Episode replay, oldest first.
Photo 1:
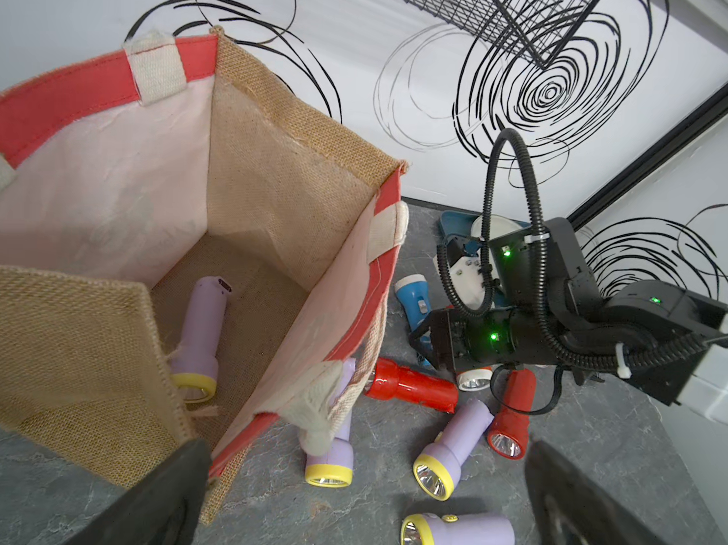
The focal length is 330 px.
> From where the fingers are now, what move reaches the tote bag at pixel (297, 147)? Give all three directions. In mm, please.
left by 59 mm, up by 46 mm, forward by 228 mm
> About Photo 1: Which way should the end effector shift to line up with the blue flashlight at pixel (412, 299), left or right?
right
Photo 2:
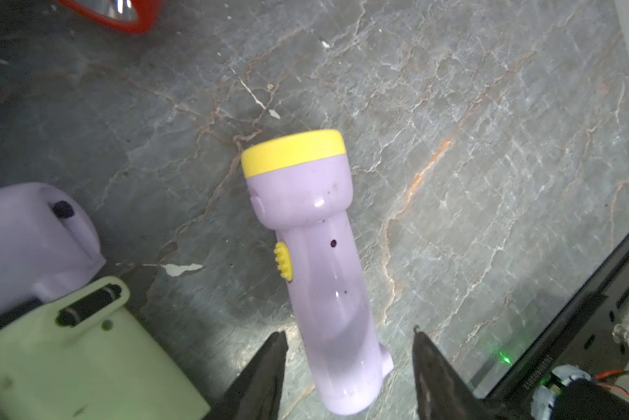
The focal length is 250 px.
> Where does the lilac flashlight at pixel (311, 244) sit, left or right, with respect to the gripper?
left
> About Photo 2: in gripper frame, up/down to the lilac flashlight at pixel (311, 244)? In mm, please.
up by 24 mm
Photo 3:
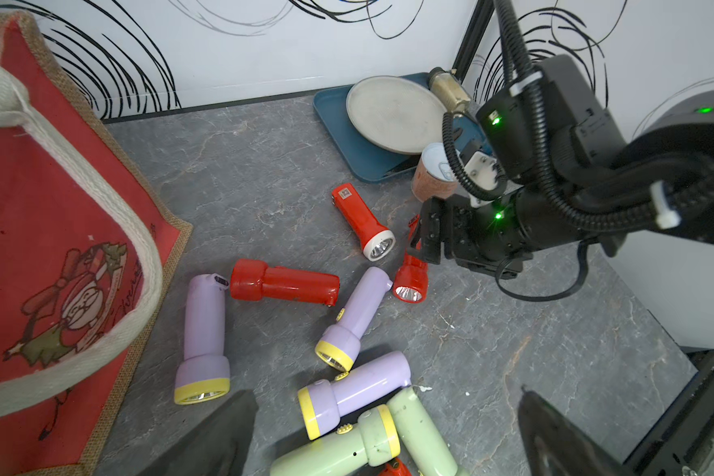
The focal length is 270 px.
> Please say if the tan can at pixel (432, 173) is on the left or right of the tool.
right
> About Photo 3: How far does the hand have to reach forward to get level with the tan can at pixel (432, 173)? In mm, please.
354 mm
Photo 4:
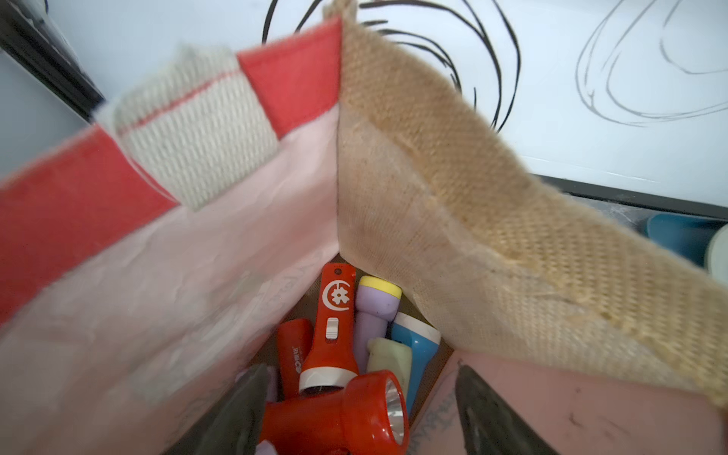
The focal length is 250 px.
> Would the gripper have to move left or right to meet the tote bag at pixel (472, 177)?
right
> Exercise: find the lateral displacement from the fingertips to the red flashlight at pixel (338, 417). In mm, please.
left by 15 mm
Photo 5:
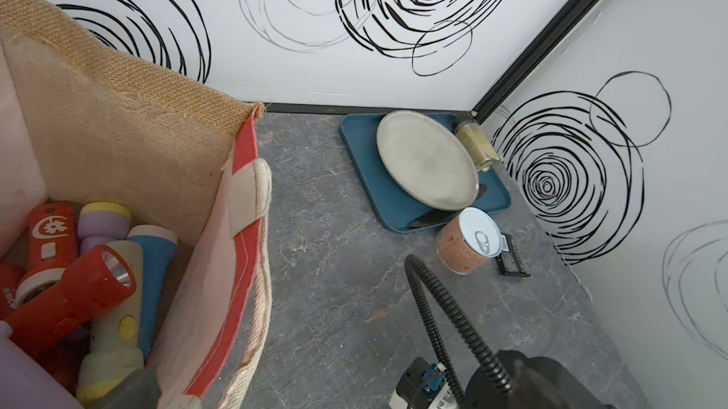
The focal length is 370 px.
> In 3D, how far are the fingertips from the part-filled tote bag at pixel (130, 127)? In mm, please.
237 mm
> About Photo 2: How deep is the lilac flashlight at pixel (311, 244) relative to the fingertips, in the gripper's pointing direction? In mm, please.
24 mm
